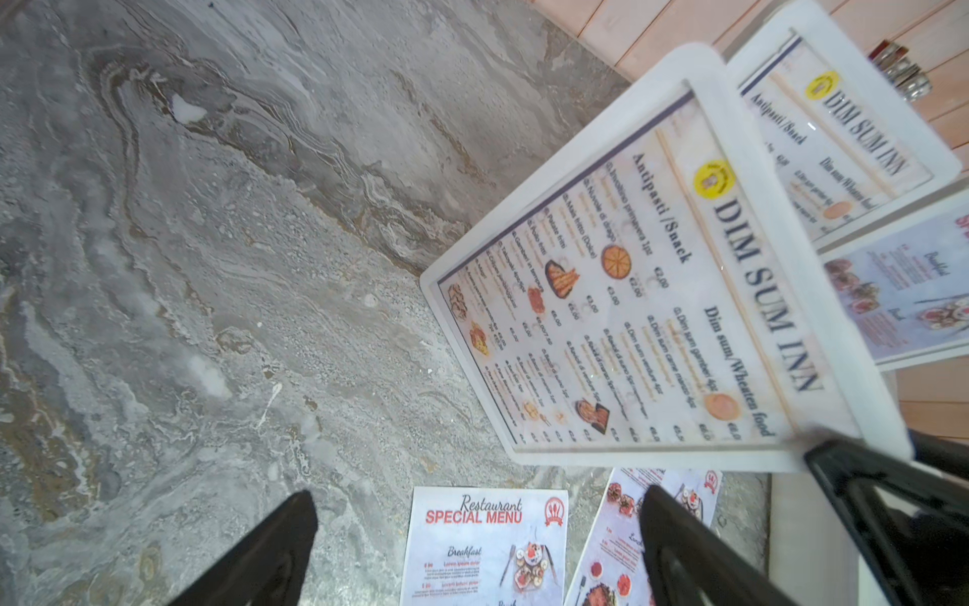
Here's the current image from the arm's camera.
How far in front of the tool tip does the DIM SUM INN menu located at (629, 293) sit along the gripper's axis, ignoring sideways offset, in centimetres?
=> 9.3
For alignment with the DIM SUM INN menu located at (629, 293), how should the TCP move sideways and vertically in the tool frame, in centimetres?
=> right 7.7, up 1.8
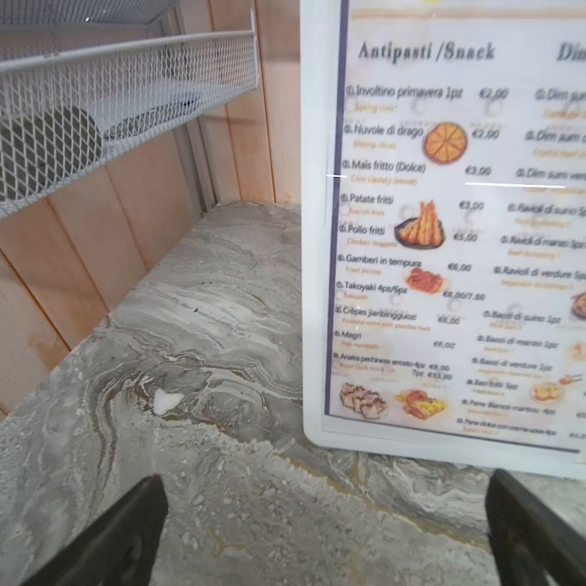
How far in front of the tool tip does the holder located at (313, 253) sit along the gripper's axis, ignoring sideways offset, in centimetres?
=> 8.0
For alignment with the holder located at (313, 253), how should the TCP move sideways and vertically in the tool frame, in centimetres?
=> left 0.5, up 3.8
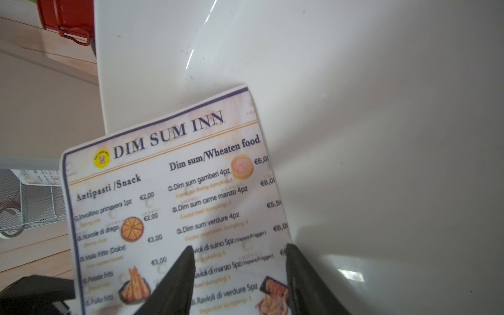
How far in front of the tool tip does the DIM SUM INN menu located at (169, 191) sit along the gripper's axis, ignoring sideways offset, in centimetres?
=> 2.9
For alignment with the DIM SUM INN menu located at (169, 191), how should the TCP move sideways and vertically in the tool frame, in centimetres?
=> left 4.7, up 1.8
